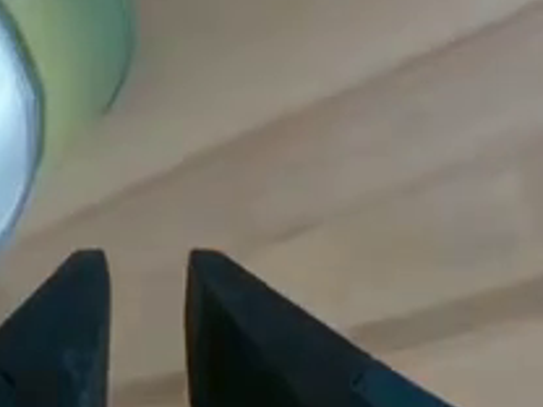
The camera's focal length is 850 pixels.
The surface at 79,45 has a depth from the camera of 6.3 inches.
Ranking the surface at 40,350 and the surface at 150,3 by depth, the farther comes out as the surface at 150,3.
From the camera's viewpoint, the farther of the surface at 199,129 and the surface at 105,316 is the surface at 199,129.
